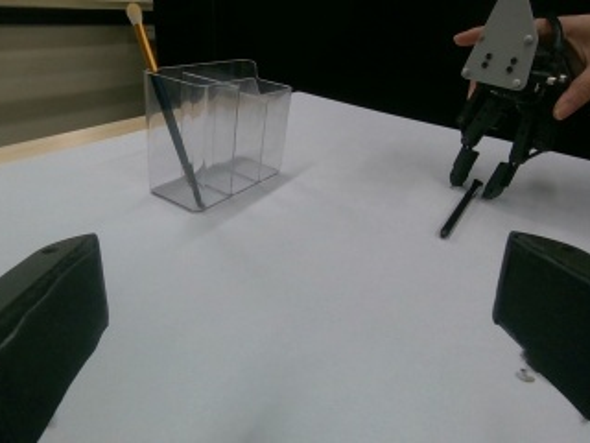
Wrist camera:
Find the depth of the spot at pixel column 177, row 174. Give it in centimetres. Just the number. 30.9
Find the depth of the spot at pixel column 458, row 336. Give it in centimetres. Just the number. 24.1
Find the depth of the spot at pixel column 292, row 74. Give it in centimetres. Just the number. 143.0
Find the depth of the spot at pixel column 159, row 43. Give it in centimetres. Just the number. 134.3
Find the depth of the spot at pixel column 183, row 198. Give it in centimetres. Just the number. 31.7
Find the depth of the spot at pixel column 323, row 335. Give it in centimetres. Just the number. 22.4
